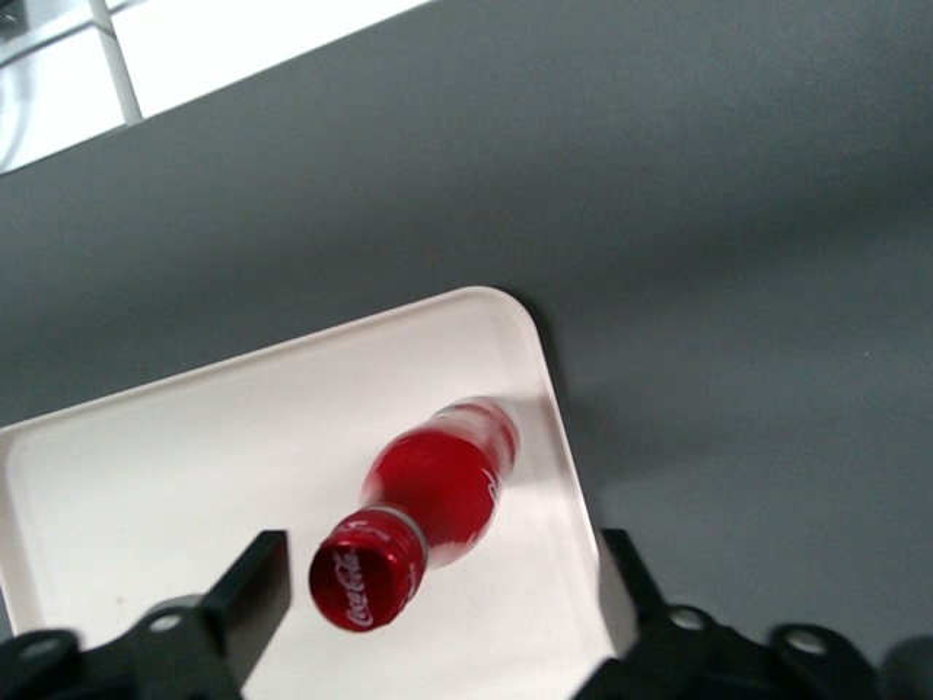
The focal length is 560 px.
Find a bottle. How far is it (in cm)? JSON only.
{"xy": [429, 496], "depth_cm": 18.2}
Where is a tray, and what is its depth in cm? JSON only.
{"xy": [134, 492], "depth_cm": 35.4}
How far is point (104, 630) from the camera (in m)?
0.360
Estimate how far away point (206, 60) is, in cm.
35.4
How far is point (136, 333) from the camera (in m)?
0.352
